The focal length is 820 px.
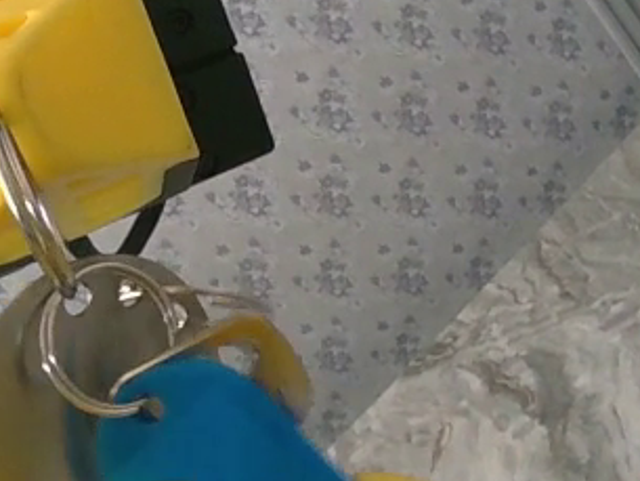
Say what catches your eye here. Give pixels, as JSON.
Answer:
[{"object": "thin metal ring", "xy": [34, 215]}]

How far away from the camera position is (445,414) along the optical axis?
76.0cm

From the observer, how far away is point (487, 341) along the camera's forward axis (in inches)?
31.01

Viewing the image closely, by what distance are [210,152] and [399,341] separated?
749 millimetres

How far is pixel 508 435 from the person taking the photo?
69.4cm

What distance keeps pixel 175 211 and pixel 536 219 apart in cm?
40.3

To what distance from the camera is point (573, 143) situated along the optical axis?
913 millimetres

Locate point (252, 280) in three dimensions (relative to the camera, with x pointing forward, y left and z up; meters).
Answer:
(0.831, 0.069, -0.040)

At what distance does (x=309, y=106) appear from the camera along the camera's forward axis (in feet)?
2.625

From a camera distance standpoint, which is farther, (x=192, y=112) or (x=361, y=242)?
(x=361, y=242)

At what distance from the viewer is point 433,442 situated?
0.748 metres

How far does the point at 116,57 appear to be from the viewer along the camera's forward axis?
0.110 m

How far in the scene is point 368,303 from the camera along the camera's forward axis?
0.884 meters

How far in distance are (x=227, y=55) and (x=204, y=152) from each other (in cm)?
2.2

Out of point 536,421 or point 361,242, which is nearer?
point 536,421

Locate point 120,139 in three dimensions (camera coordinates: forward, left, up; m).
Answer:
(0.110, 0.027, 0.014)

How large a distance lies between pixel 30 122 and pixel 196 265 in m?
0.716

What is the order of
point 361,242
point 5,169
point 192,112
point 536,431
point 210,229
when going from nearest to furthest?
point 5,169
point 192,112
point 536,431
point 210,229
point 361,242
